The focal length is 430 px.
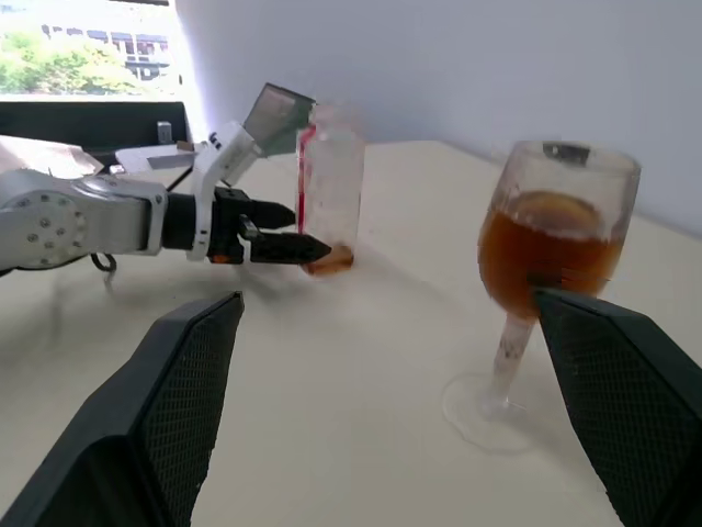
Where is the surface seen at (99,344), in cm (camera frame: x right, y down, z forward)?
(-19.1, 6.3, 33.3)

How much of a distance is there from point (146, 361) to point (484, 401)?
0.285m

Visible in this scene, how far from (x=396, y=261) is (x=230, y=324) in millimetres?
388

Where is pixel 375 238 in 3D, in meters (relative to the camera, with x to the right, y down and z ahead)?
(0.037, -0.029, 0.519)

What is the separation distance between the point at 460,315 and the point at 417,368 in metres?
0.085

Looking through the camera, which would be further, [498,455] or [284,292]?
[284,292]

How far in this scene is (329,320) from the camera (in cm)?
37.7

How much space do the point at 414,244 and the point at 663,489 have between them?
1.482 ft

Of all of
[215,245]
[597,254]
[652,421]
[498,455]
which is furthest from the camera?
[215,245]

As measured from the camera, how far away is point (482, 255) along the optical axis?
238 millimetres

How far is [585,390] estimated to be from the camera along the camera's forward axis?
0.081 m

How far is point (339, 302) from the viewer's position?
15.71 inches

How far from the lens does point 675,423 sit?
6.1 centimetres

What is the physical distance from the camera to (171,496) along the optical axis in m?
0.065

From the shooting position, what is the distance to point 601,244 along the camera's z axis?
196 millimetres

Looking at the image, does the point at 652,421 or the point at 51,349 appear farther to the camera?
the point at 51,349

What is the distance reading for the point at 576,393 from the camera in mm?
85

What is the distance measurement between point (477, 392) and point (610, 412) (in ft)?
0.834

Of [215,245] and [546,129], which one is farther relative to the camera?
[546,129]

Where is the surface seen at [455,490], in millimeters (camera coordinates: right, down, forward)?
(65, 132, 250)

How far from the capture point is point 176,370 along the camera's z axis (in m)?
0.067

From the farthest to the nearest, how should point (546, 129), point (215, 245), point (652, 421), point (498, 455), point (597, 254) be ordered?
point (546, 129), point (215, 245), point (498, 455), point (597, 254), point (652, 421)

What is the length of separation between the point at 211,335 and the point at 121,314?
1.076 feet
